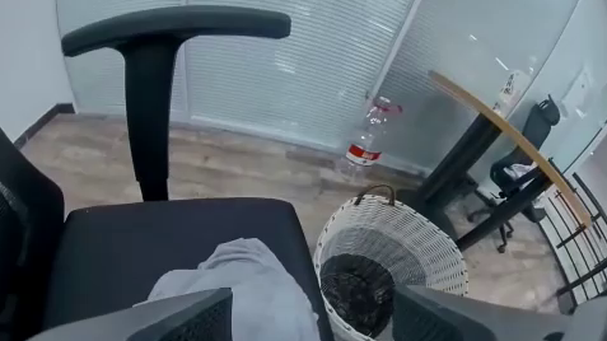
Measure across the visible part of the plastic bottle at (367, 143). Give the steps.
Actual size ≈ 50.7 cm
Edges: (347, 179), (391, 103)
Size in pixels = √((391 − 347)² + (179 − 103)²) = 88 px
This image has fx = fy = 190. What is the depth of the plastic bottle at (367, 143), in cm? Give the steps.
Depth = focal length × actual size ÷ size in pixels = 190 × 50.7 ÷ 88 = 109.5 cm
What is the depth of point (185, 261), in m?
0.241
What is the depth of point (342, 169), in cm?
117.9
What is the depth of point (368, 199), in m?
0.514
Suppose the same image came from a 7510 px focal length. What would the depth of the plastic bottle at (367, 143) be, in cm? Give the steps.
Depth = focal length × actual size ÷ size in pixels = 7510 × 50.7 ÷ 88 = 4326.8 cm
